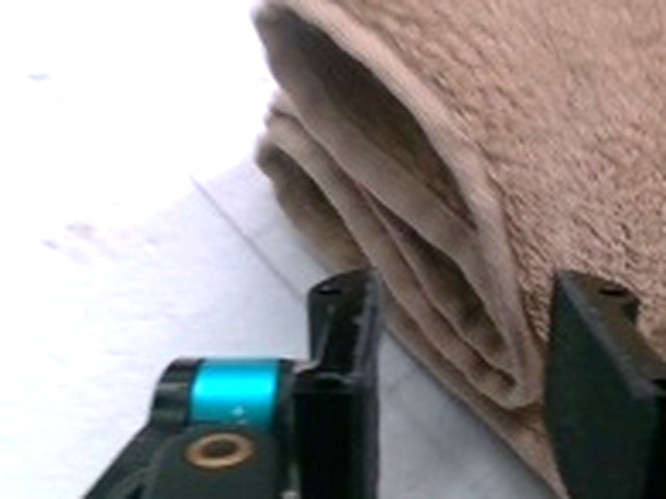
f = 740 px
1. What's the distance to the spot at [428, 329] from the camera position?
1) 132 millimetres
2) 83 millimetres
1) 132 millimetres
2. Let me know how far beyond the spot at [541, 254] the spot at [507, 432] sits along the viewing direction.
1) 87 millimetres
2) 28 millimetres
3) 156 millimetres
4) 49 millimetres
2) 28 millimetres
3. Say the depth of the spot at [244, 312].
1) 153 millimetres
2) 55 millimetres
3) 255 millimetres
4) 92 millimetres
1) 153 millimetres
